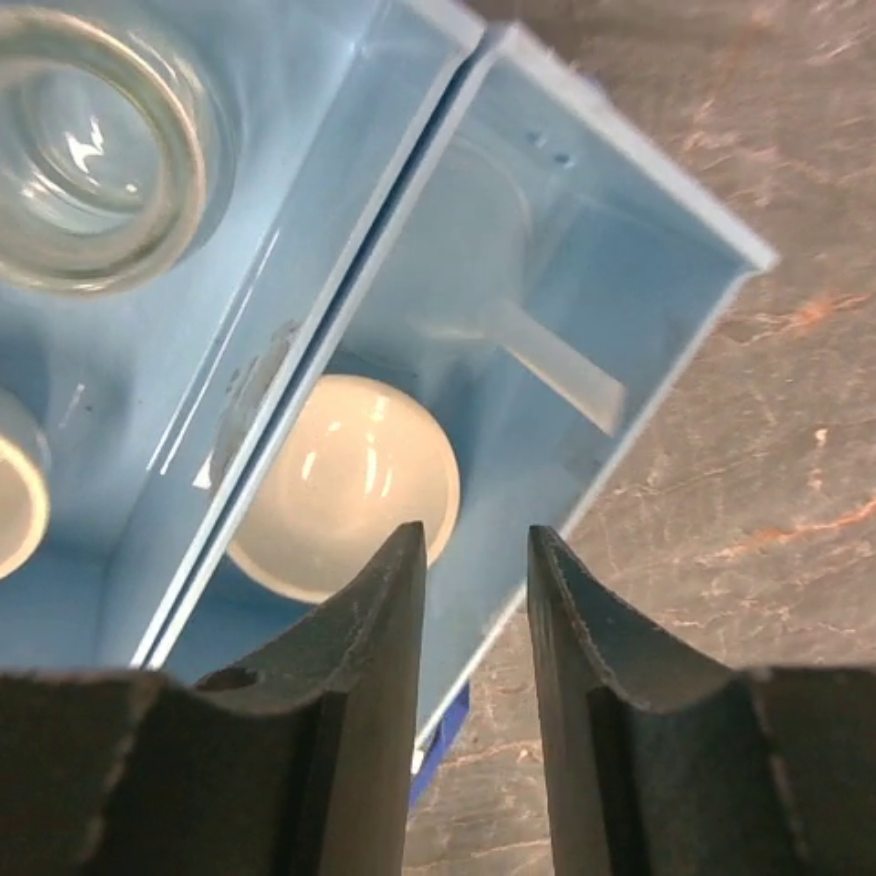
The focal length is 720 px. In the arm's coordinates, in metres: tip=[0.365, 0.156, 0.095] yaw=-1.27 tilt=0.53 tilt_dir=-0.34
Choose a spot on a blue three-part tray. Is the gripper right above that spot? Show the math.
Blue three-part tray: pixel (406, 110)
Where the gripper would land: (420, 450)
Error right in the image ≈ -0.008 m
Error up in the image ≈ 0.081 m
Image right, in the arm's axes = (cos(yaw), sin(yaw)) = (cos(-1.27), sin(-1.27)) = (0.296, -0.955)
Image up, in the arm's axes = (-sin(yaw), cos(yaw)) = (0.955, 0.296)
Move = error right × image right + error up × image up = -0.008 × (0.296, -0.955) + 0.081 × (0.955, 0.296) = (0.075, 0.032) m
Goal = tip + move = (0.365, 0.156) + (0.075, 0.032) = (0.440, 0.188) m
Distance to move = √(0.075² + 0.032²) = 0.082 m
Lined up (within 0.02 m)? 0.082 ≥ 0.02, so no
